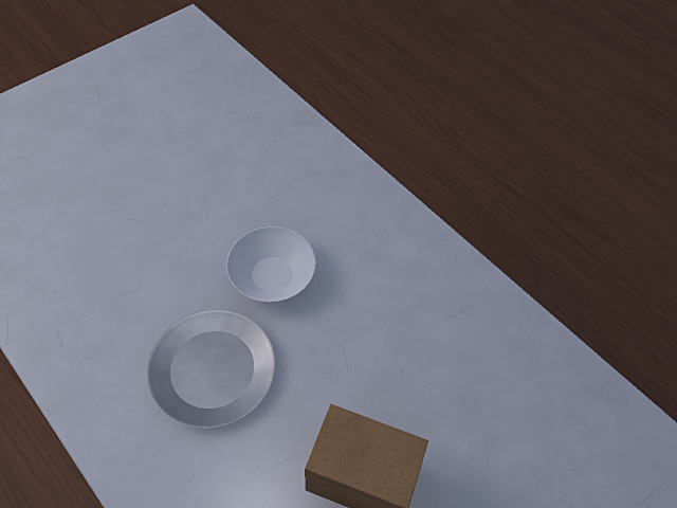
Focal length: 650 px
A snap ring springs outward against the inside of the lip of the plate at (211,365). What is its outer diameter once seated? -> Approx. 0.149 meters
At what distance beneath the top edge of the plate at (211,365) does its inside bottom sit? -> Approx. 0.009 meters
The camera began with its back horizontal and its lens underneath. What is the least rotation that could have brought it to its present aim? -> Approx. 33 degrees
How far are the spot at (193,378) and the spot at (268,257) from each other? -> Approx. 0.191 meters
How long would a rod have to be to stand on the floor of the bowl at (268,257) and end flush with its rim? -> Approx. 0.029 meters
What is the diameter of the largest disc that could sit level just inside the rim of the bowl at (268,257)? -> Approx. 0.112 meters
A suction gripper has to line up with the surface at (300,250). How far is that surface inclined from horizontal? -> Approx. 46 degrees
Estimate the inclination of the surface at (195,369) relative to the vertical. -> Approx. 90 degrees
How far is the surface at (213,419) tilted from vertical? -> Approx. 70 degrees
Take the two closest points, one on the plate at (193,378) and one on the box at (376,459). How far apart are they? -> Approx. 0.083 meters
